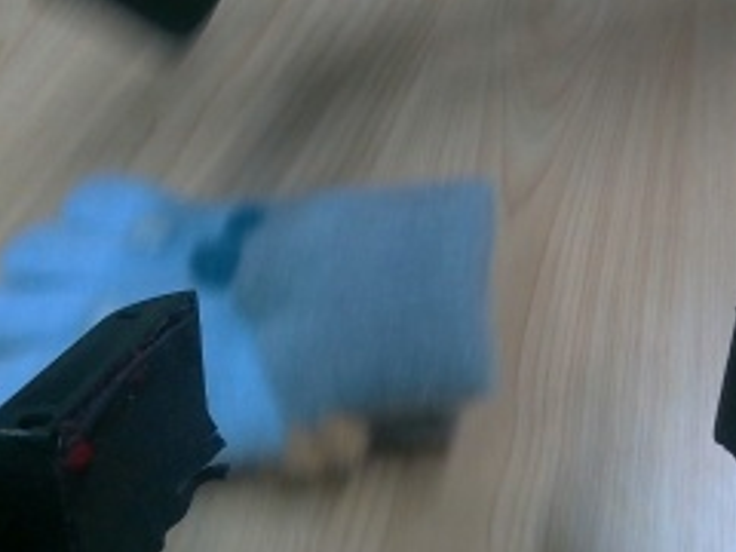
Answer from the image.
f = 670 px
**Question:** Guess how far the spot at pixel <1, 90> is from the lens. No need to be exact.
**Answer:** 26 centimetres

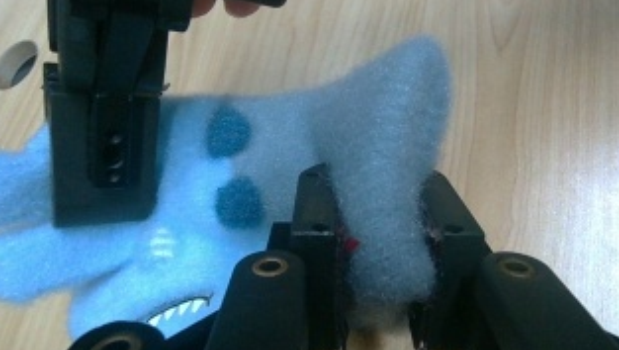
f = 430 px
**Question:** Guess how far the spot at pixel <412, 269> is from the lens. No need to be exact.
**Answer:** 7 centimetres

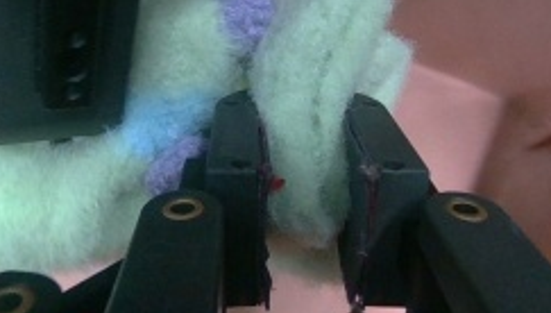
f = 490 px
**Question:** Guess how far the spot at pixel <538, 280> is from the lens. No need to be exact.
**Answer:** 6 centimetres

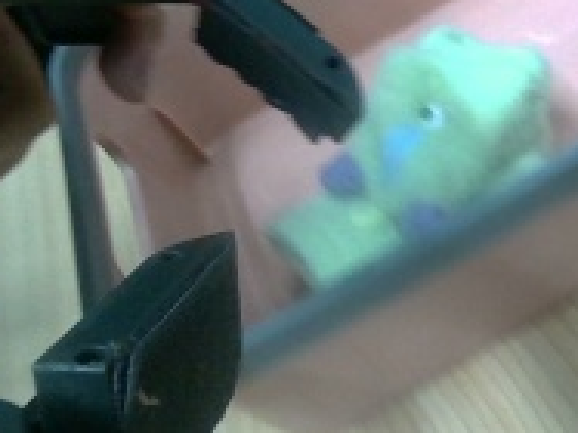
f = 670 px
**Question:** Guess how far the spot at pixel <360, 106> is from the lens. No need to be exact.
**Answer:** 14 centimetres

